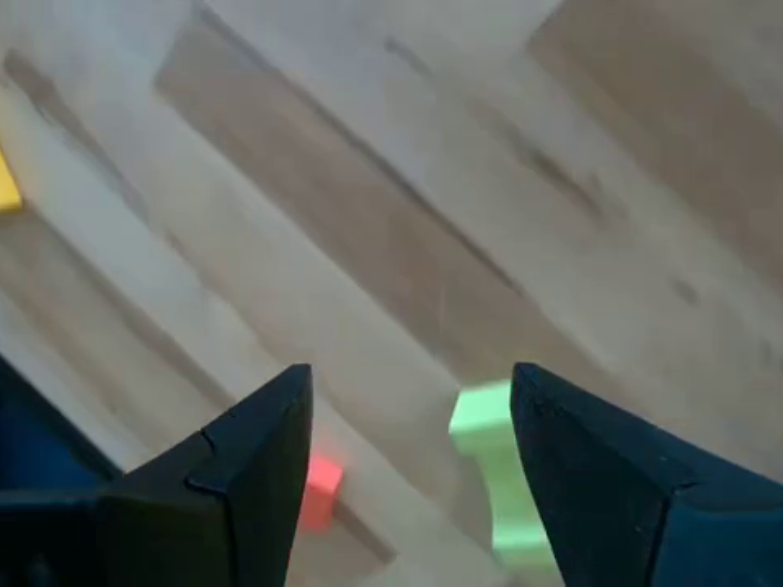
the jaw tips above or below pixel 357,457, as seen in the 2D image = above
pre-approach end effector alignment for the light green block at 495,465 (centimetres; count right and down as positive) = 3.6, 7.2
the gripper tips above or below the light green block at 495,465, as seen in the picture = above
